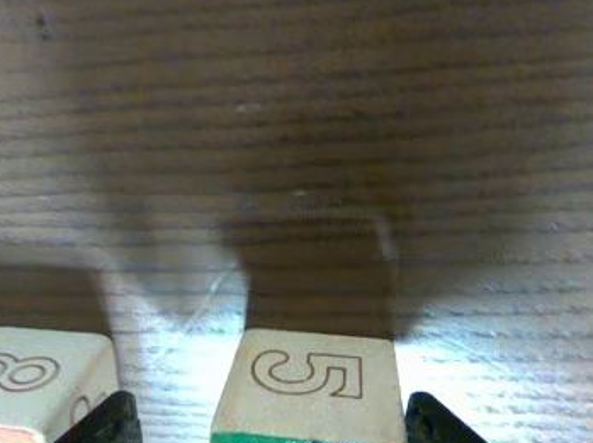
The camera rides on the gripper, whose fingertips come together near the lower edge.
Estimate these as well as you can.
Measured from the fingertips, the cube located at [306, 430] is 0.015 m away.
